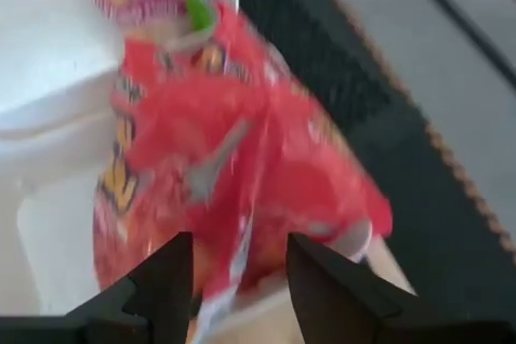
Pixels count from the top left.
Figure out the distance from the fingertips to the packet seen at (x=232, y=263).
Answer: It measures 3.0 cm.
